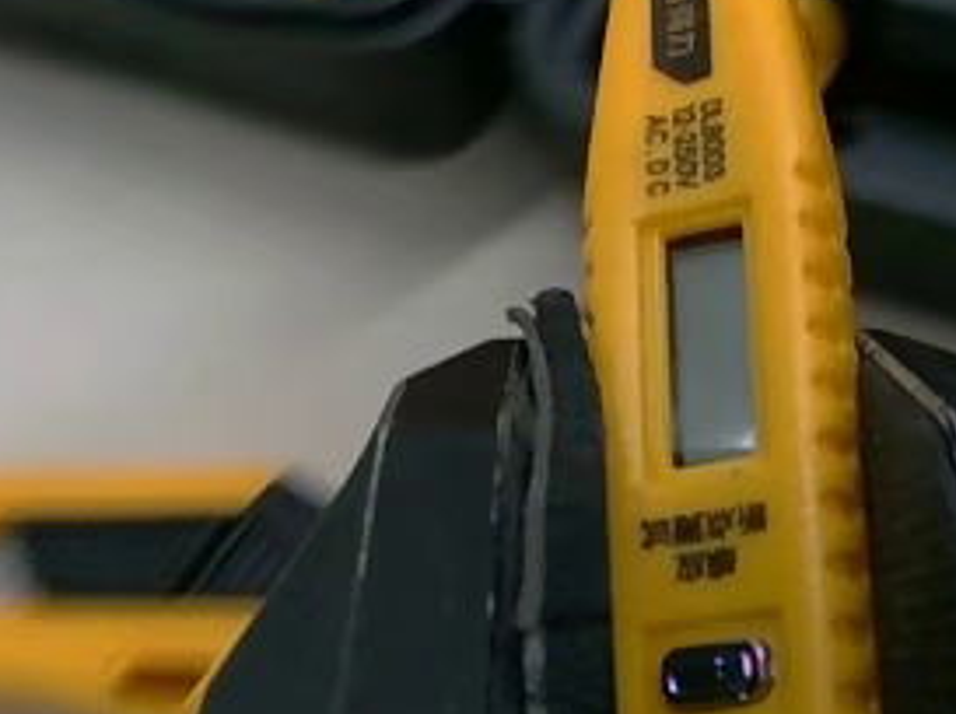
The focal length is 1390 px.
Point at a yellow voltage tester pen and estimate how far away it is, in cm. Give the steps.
Pixel: (716, 484)
Edge pixels: (602, 385), (857, 368)
Size in the image = √((857 - 602)² + (385 - 368)²) = 256 px
Physical size ≈ 1.5 cm
Depth = focal length × physical size / size in the image = 1390 × 1.5 / 256 = 8.1 cm
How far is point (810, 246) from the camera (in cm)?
8.6
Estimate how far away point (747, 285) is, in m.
0.085
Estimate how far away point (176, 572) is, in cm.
17.1
